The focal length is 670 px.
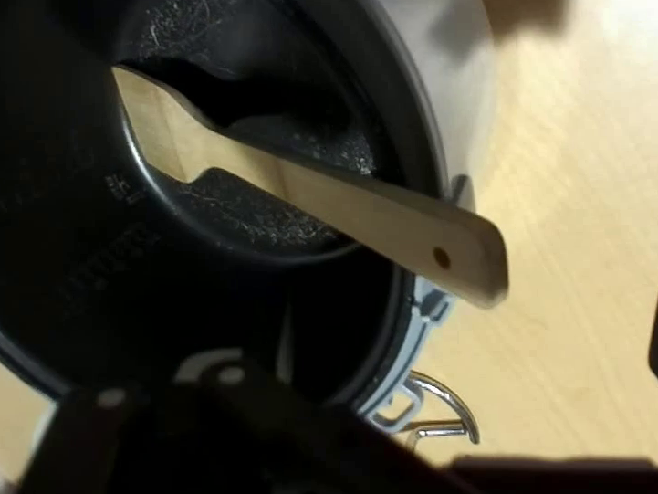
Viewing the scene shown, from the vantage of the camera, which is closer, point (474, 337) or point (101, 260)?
point (101, 260)

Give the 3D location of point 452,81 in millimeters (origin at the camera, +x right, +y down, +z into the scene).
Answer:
(49, -66, 265)

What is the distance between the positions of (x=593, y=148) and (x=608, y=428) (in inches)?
9.07

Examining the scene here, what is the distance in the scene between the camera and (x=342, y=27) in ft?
0.71

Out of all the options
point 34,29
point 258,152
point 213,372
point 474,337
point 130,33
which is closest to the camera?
point 213,372

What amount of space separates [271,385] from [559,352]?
0.43 meters

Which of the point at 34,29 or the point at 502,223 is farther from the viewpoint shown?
the point at 502,223

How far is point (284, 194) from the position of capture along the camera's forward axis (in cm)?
28.5

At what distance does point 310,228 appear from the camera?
0.42 meters

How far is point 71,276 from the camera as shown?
380mm

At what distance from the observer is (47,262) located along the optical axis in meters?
0.37

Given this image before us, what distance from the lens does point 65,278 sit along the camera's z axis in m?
0.38

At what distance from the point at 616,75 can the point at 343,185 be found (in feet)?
0.79

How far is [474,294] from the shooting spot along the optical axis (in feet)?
0.64

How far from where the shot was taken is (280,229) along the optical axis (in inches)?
16.76

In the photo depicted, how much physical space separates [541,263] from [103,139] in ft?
0.99

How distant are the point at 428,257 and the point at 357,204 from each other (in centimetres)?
3.8

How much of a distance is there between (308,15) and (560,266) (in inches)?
12.20

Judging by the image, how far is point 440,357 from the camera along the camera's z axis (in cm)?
53.0

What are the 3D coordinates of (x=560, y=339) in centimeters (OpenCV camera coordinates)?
(17.1, 6.8, 49.0)

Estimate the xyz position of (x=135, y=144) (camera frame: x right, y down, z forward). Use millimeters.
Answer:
(-123, -65, 429)

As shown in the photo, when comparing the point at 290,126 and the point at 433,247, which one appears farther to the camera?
the point at 290,126

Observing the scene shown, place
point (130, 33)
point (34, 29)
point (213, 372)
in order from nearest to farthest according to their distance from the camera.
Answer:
point (213, 372) → point (34, 29) → point (130, 33)
